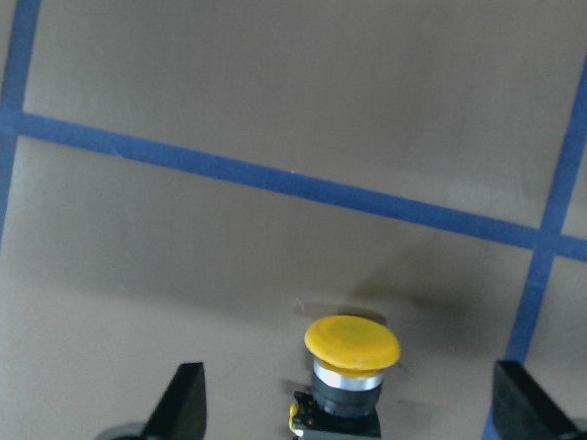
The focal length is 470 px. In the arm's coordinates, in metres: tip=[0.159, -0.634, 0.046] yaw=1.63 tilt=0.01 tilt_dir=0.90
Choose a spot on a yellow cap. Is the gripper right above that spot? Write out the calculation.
Yellow cap: pixel (347, 342)
Going straight down, the gripper lands at: (346, 343)
Error right in the picture ≈ 0.000 m
Error up in the picture ≈ 0.000 m
Picture right, in the arm's axes = (cos(yaw), sin(yaw)) = (cos(1.63), sin(1.63)) = (-0.059, 0.998)
Picture up, in the arm's axes = (-sin(yaw), cos(yaw)) = (-0.998, -0.059)
Move = error right · picture right + error up · picture up = 0.000 · (-0.059, 0.998) + 0.000 · (-0.998, -0.059) = (0.000, 0.000) m
Target = tip + move = (0.159, -0.634) + (0.000, 0.000) = (0.159, -0.634) m
Distance to move = √(0.000² + 0.000²) = 0.000 m
Lined up (within 0.02 m)? 0.000 < 0.02, so yes
